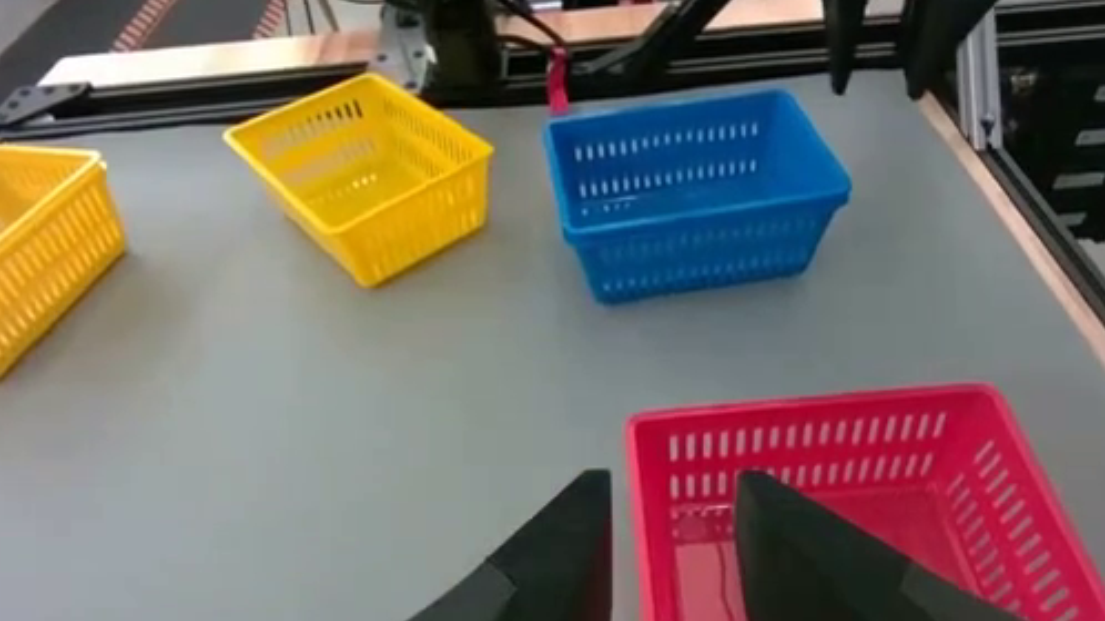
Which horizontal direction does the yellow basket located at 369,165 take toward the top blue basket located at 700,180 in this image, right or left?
Right
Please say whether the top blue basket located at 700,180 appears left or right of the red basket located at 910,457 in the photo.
Left
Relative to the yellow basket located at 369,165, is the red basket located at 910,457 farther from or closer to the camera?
Closer
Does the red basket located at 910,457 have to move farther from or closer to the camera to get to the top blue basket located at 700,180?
Farther
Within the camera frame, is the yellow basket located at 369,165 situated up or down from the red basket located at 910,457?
Up
